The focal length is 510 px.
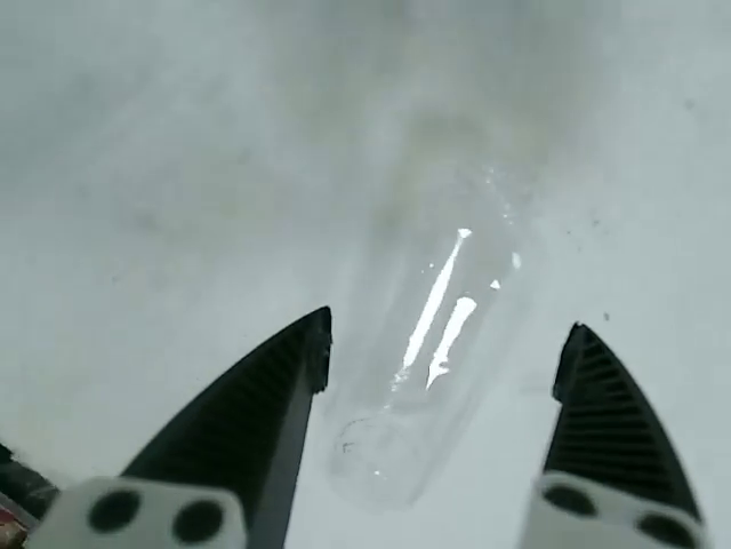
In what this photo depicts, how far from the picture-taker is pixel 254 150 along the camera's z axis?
6.53 inches

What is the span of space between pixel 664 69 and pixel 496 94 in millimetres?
48

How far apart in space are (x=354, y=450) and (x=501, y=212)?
0.374ft

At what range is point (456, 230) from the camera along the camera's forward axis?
0.565 ft

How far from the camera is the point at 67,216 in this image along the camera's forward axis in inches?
7.02

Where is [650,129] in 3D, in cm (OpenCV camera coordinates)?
(8.2, -4.4, 15.5)

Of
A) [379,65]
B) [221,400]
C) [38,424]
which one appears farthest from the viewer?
[38,424]

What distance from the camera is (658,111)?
154 millimetres

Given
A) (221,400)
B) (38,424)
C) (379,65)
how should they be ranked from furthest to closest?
1. (38,424)
2. (379,65)
3. (221,400)

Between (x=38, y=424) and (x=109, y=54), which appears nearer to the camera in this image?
(x=109, y=54)

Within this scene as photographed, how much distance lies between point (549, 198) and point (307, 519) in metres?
0.171

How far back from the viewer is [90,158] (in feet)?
0.558

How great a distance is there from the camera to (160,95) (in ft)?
0.528

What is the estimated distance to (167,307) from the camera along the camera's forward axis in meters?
0.190

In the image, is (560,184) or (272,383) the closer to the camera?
(272,383)

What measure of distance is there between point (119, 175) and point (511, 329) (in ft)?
0.474

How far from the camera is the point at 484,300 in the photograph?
0.181 m

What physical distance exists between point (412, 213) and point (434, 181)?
1.3 cm

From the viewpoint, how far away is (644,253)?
169 mm

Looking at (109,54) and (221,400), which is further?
(109,54)

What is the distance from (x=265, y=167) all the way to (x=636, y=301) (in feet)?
0.432

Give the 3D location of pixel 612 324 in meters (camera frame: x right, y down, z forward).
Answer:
(0.082, 0.017, 0.179)

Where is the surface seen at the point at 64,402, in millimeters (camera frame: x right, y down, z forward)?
(-127, 52, 211)
